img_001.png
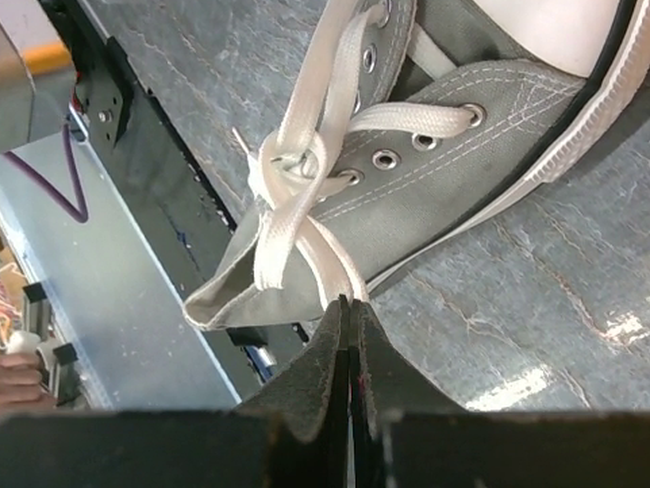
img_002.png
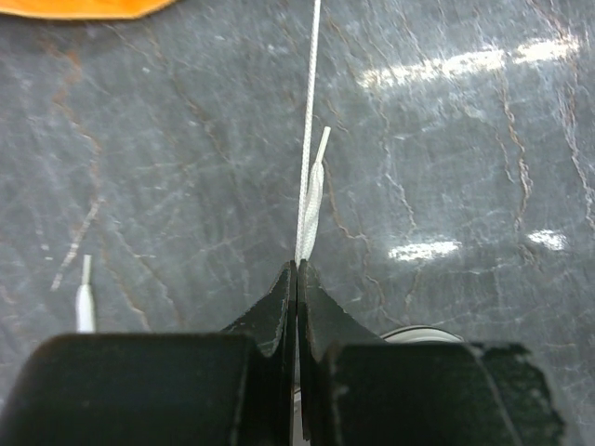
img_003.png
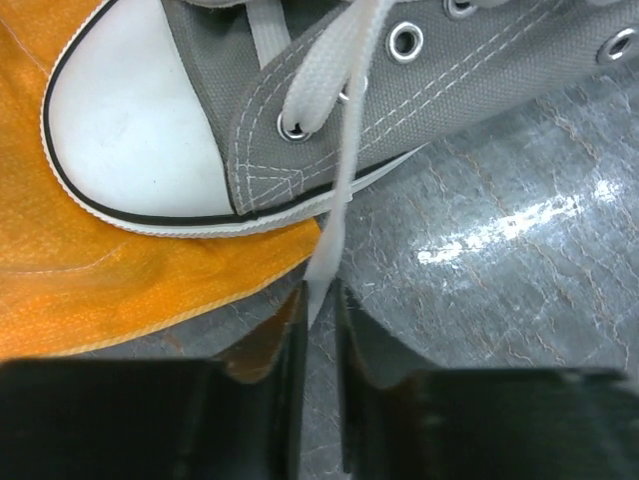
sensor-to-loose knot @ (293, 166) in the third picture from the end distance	174 millimeters
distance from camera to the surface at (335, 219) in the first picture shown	208 millimeters
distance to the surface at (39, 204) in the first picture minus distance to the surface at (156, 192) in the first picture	268 millimeters
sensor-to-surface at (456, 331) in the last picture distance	151 millimeters
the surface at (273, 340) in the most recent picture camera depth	90 millimeters
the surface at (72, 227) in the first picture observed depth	621 millimeters
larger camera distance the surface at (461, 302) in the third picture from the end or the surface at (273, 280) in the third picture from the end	the surface at (461, 302) in the third picture from the end
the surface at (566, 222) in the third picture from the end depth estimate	188 millimeters
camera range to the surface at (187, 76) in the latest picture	100 millimeters
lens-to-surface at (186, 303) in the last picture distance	146 millimeters
